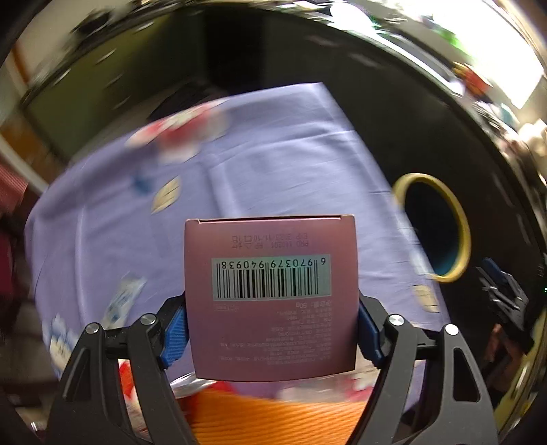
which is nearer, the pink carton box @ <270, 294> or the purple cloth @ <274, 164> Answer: The pink carton box.
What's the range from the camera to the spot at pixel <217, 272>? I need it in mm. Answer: 83 mm from the camera.
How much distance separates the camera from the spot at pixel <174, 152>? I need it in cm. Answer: 27.7 cm from the camera.
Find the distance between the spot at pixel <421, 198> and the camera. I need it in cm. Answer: Around 40.1 cm.
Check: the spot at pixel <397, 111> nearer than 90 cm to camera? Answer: yes
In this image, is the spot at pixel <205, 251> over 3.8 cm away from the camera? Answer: yes
